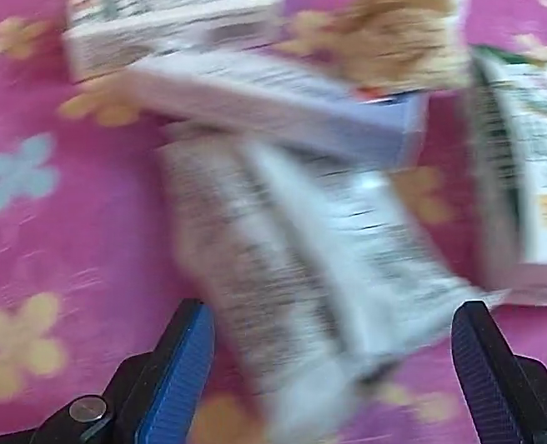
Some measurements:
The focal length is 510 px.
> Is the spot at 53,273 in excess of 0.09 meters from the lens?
yes
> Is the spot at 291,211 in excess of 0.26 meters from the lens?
no
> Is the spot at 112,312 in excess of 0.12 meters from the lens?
yes
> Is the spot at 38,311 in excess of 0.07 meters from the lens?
yes
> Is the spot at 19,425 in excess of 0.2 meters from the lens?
no
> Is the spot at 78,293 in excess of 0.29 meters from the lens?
no
